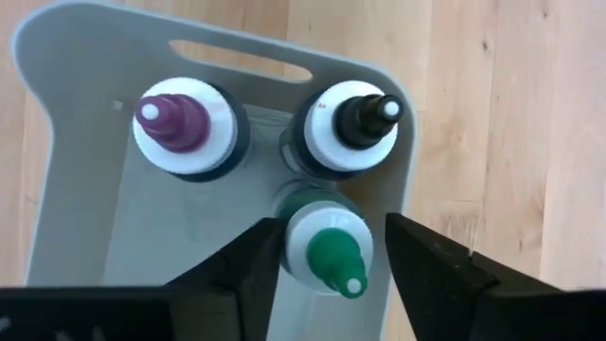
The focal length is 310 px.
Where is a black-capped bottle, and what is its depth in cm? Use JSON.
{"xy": [352, 128], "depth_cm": 7.9}
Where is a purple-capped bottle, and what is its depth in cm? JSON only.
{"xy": [183, 128], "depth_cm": 7.4}
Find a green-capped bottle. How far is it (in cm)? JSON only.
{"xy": [326, 248], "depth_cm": 8.2}
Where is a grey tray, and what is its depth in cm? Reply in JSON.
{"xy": [65, 142], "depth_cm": 12.4}
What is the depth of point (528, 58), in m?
0.206
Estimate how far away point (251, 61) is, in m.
0.174
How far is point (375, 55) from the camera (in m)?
0.187
